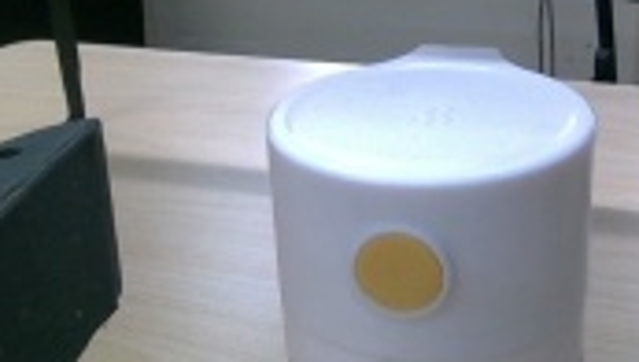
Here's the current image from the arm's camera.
Query: What's farther from the viewpoint: the surface at (x=304, y=282) or the surface at (x=197, y=127)? Return JSON.
Result: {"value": "surface at (x=197, y=127)"}
Query: In this picture, how far from the camera is the white lid located at (x=434, y=282), in inches? Return JSON.
Result: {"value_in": 5.0}
Query: which is nearer, the surface at (x=156, y=275) or the surface at (x=360, y=205)
Return JSON.
Result: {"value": "surface at (x=360, y=205)"}
Query: how far is the surface at (x=123, y=171) from the white lid located at (x=434, y=282) in real life
[inches] Return JSON.
Result: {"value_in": 13.8}
Query: Distance of the surface at (x=219, y=275) from the lens, in inches? Return JSON.
Result: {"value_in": 13.8}
Query: How much distance separates the camera from the surface at (x=123, y=171), in inches? Return JSON.
Result: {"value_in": 17.8}
